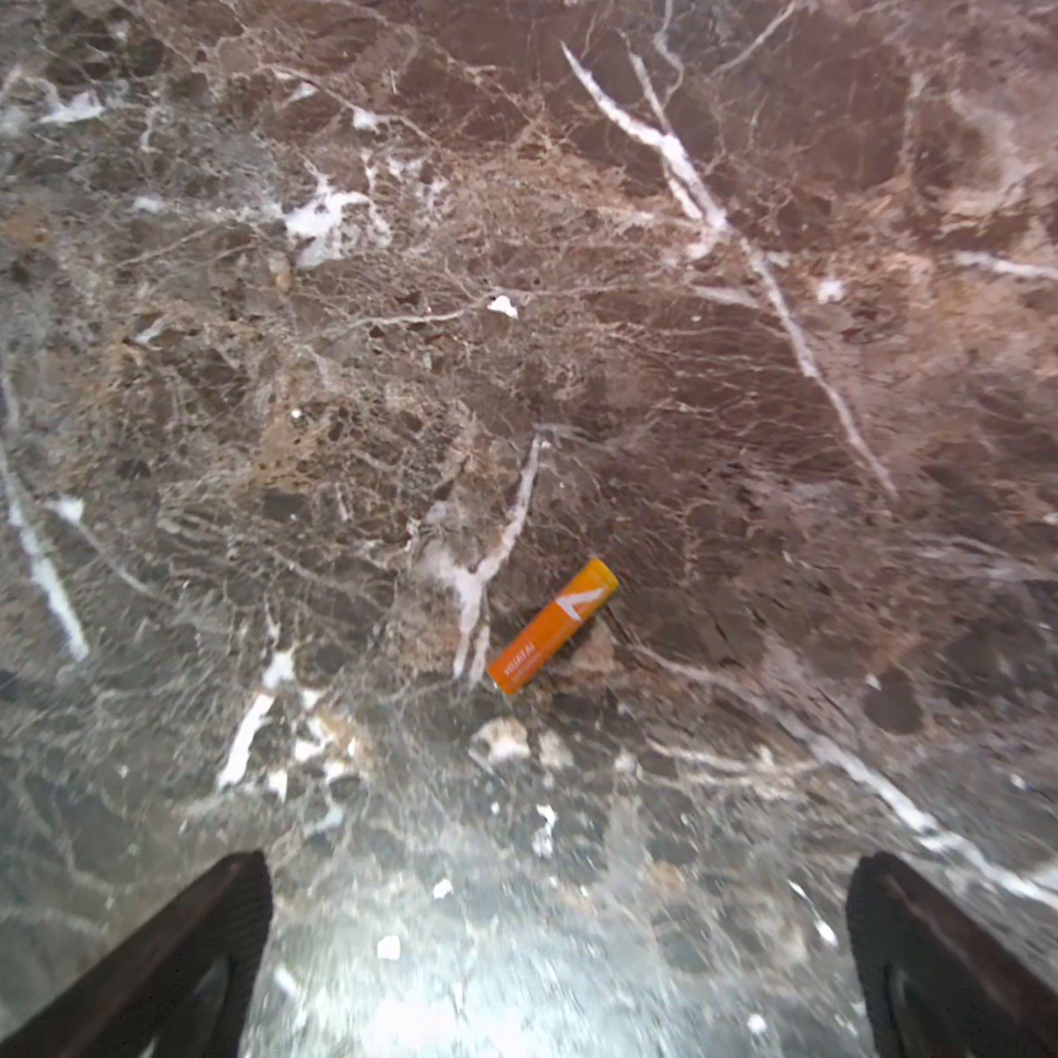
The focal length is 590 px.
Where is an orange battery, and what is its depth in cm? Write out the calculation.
Position in the image: (594, 582)
Edge pixels: (496, 685), (608, 569)
Size in the image = √((608 - 496)² + (685 - 569)²) = 161 px
Real size ≈ 4.2 cm
Distance from the camera = focal length · real size / size in the image = 590 · 4.2 / 161 = 15.4 cm
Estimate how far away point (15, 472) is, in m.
0.179
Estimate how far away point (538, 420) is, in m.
0.180
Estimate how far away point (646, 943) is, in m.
0.162
